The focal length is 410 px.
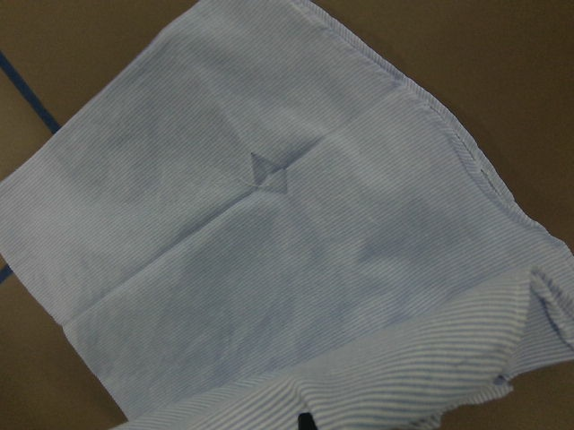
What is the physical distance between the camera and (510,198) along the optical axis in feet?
0.960

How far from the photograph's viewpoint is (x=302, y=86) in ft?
1.008

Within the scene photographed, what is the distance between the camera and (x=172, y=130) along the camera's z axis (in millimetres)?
331

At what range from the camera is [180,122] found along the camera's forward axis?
0.328m

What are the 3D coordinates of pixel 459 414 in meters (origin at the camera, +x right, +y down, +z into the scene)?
(0.135, 0.159, 0.326)

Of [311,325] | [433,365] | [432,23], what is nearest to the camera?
[433,365]

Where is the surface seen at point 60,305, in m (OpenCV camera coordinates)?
(-0.209, 0.085, 0.380)

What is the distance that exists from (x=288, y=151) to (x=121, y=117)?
0.141m

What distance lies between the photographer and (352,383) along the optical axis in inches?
6.52

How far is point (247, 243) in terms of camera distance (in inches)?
13.07

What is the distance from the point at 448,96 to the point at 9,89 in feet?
1.175

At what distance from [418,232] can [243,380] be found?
0.187m

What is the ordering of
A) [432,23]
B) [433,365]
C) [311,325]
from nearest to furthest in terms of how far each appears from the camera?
1. [433,365]
2. [432,23]
3. [311,325]

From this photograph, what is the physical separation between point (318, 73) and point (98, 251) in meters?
0.240

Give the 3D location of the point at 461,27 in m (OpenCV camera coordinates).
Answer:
(0.118, -0.127, 0.281)

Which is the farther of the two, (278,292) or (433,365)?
(278,292)

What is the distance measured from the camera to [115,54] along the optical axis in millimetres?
331

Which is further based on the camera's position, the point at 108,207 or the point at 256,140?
the point at 108,207

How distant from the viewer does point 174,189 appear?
1.111ft

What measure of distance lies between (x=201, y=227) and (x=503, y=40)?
258 mm

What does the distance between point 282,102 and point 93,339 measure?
0.896 feet

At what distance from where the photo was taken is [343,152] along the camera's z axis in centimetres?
30.5
